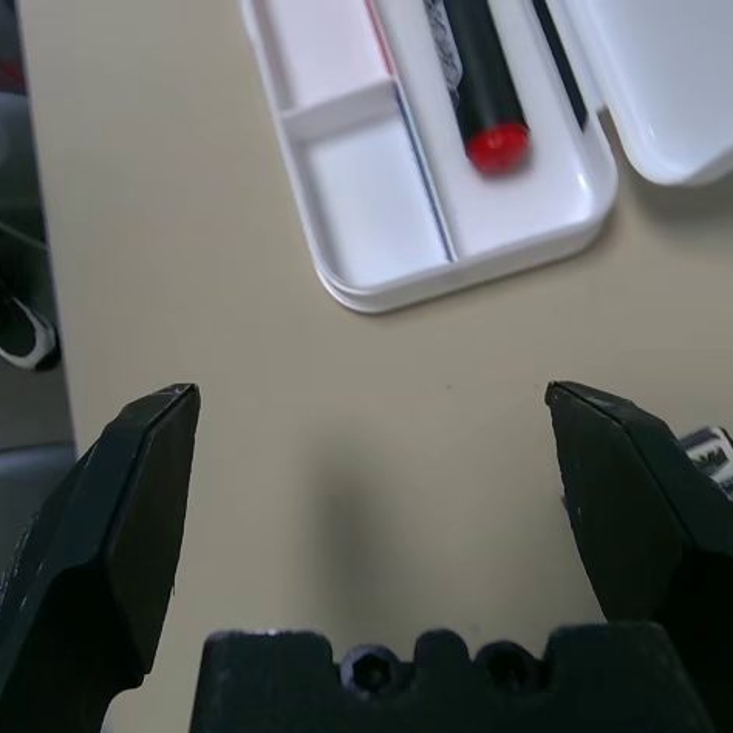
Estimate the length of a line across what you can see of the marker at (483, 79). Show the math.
Actual size ≈ 1.8 cm
Edge pixels: (448, 90), (509, 72)
Size in the image = √((509 - 448)² + (90 - 72)²) = 64 px
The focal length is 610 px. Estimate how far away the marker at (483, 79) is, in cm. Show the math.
Distance = focal length · actual size / size in the image = 610 · 1.8 / 64 = 17.2 cm
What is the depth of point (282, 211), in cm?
19.3
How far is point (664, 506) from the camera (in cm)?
8.0
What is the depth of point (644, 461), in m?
0.09
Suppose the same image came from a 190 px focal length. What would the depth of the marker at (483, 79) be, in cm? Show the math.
Distance = focal length · actual size / size in the image = 190 · 1.8 / 64 = 5.3 cm
